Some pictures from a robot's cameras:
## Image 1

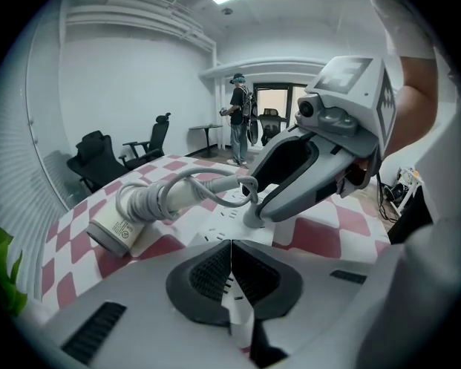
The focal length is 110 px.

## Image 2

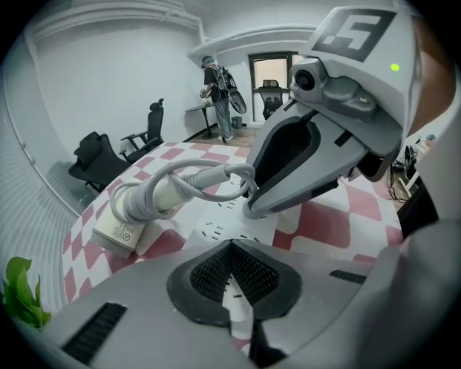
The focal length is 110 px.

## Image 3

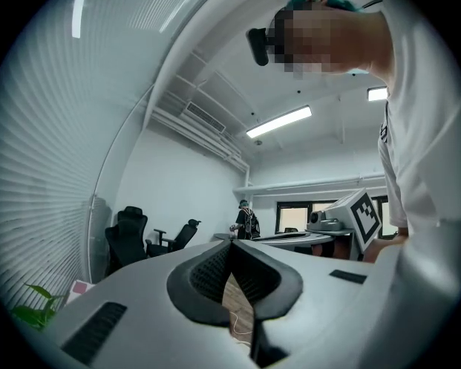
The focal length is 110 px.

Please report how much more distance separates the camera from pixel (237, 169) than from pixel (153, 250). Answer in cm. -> 235.6 cm.
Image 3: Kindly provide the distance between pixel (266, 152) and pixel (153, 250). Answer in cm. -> 383.8 cm.
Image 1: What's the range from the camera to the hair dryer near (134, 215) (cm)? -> 11.7 cm.
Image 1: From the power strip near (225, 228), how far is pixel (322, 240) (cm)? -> 16.4 cm.
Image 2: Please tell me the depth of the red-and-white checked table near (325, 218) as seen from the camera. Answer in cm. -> 14.2 cm.
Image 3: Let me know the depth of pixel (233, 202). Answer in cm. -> 353.8 cm.
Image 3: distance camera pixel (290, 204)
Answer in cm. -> 294.6 cm.
